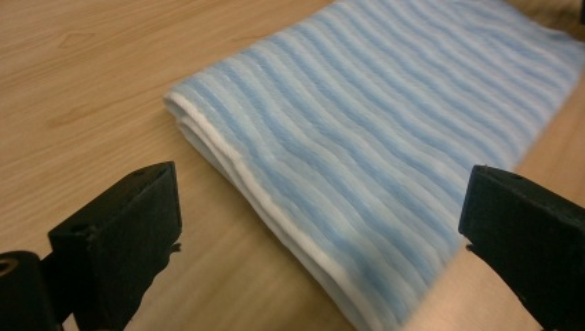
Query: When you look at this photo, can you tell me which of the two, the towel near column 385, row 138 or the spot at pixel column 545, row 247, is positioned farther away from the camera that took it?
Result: The towel near column 385, row 138.
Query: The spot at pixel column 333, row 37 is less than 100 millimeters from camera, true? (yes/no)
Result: No.
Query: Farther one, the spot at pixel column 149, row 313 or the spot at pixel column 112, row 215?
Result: The spot at pixel column 149, row 313.
